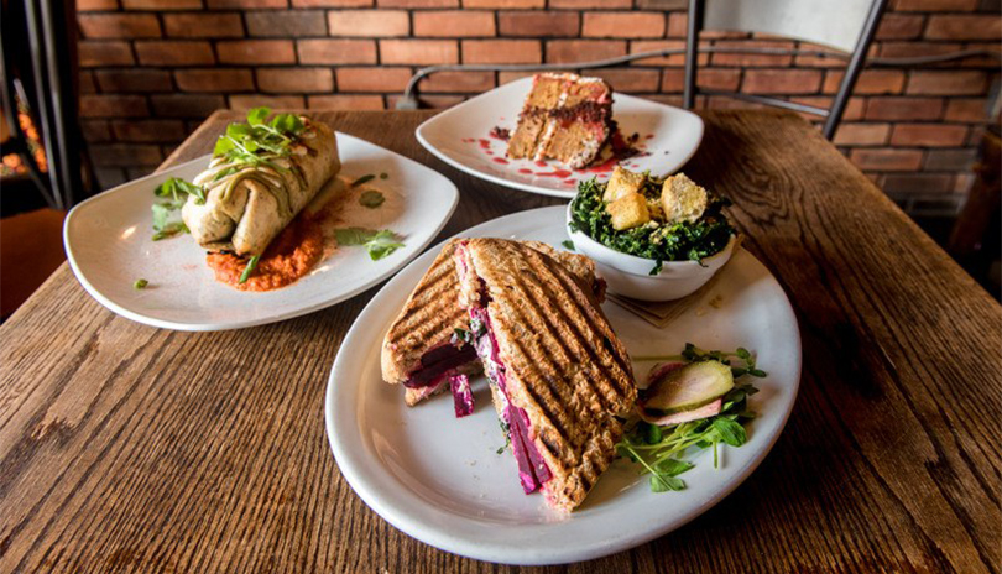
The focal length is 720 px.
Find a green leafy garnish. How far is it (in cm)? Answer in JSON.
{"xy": [652, 231], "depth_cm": 48.4}
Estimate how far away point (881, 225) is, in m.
0.619
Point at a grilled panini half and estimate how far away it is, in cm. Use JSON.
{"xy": [547, 365], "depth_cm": 39.6}
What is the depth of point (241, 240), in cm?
57.2
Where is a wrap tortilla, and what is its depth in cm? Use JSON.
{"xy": [260, 194], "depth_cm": 58.2}
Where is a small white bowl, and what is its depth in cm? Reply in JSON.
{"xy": [640, 270], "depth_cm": 48.0}
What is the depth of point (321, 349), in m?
0.497
